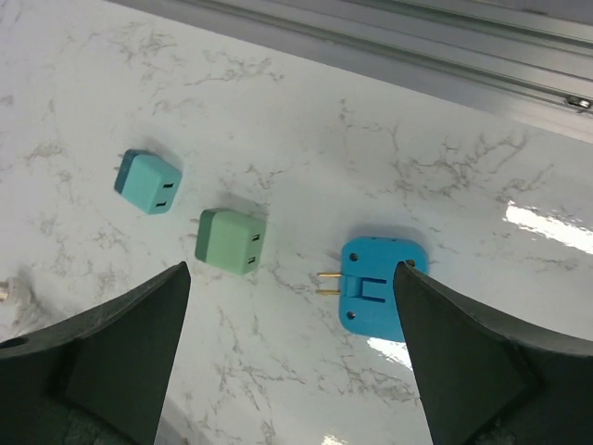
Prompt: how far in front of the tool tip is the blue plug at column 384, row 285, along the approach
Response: 3.9 centimeters.

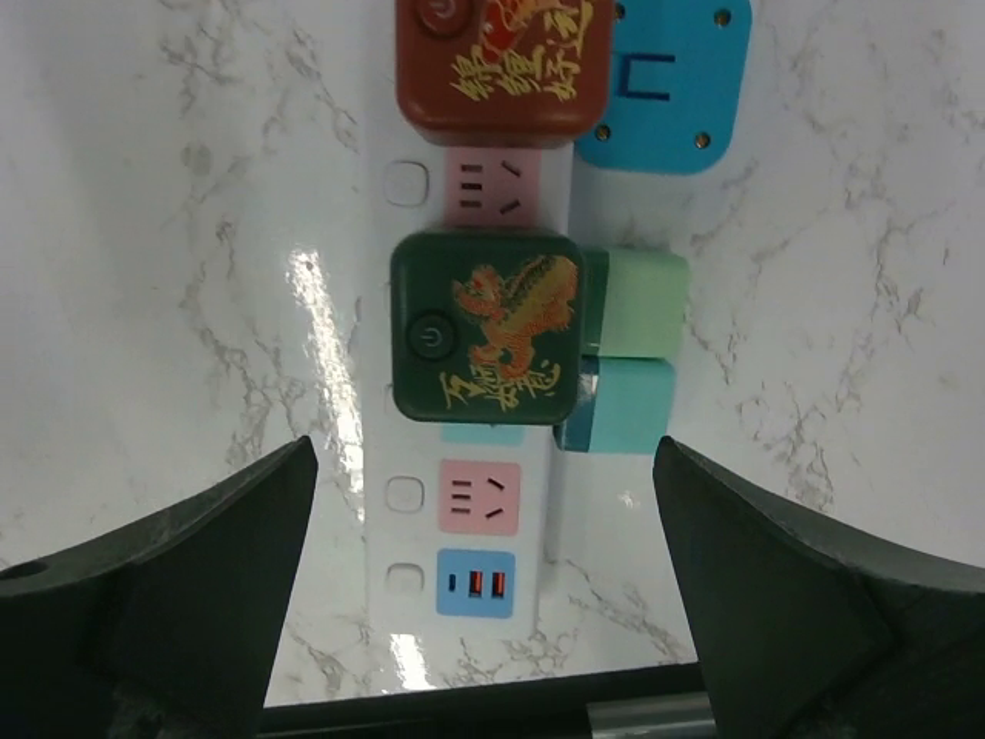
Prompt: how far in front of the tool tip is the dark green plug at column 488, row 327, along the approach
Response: 4.1 centimeters.

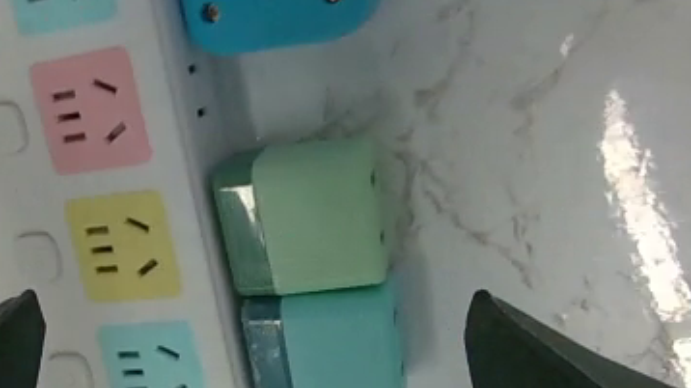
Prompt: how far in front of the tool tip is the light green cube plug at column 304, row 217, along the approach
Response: 5.6 centimeters.

